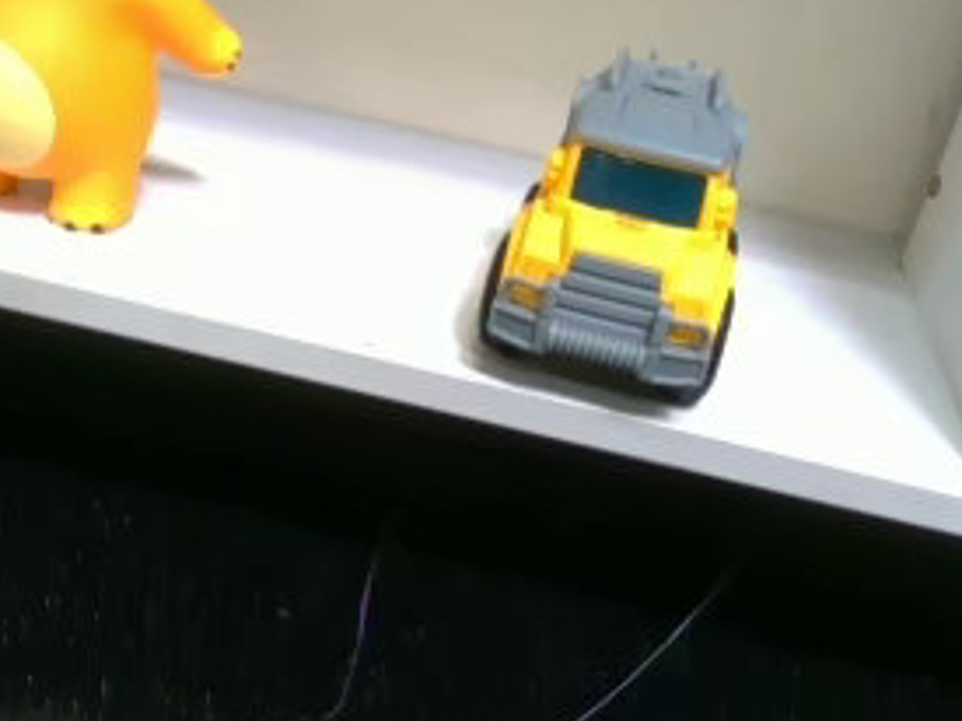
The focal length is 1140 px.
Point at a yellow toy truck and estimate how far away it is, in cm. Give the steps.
Location: (613, 264)
Opposite edges: (533, 192), (736, 247)
Apparent size = sqrt((736 - 533)^2 + (247 - 192)^2) = 210 px
Actual size: about 5.2 cm
Depth = focal length * actual size / apparent size = 1140 * 5.2 / 210 = 28.2 cm
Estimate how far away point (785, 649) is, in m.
0.378
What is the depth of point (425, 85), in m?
0.447
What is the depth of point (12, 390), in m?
0.428
